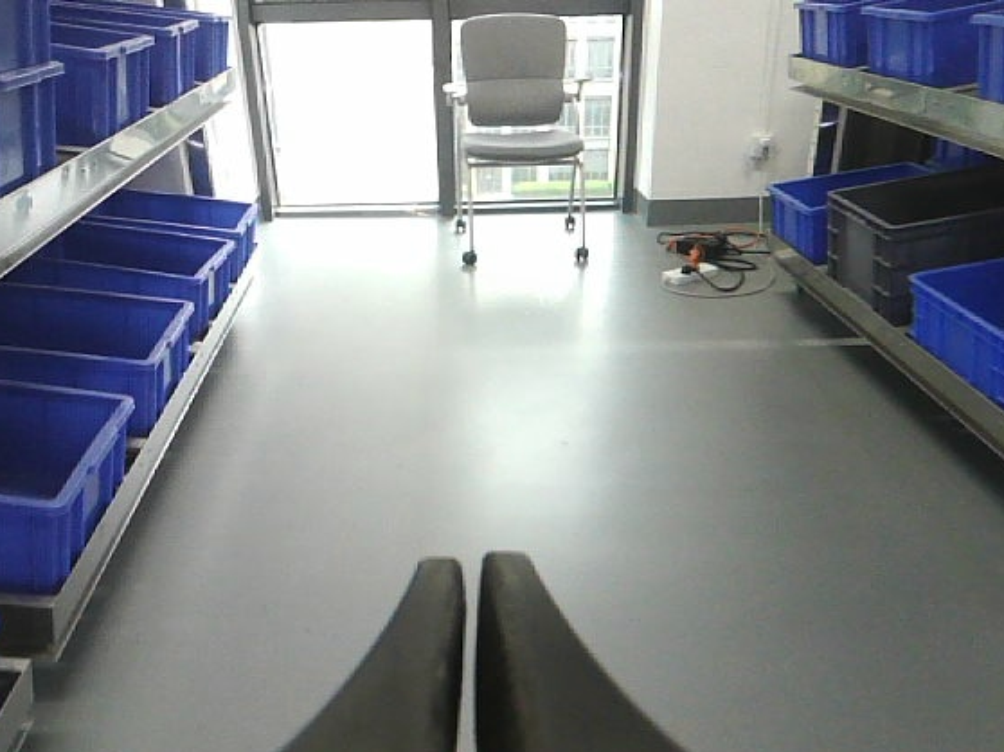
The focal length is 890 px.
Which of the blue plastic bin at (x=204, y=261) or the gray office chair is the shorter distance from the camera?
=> I'd say the blue plastic bin.
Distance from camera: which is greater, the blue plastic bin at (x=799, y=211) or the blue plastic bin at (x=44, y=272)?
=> It would be the blue plastic bin at (x=799, y=211).
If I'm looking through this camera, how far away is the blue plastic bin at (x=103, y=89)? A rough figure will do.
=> Estimated at 154 cm.
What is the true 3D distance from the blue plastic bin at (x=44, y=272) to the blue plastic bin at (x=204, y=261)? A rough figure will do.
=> 41 cm or so.
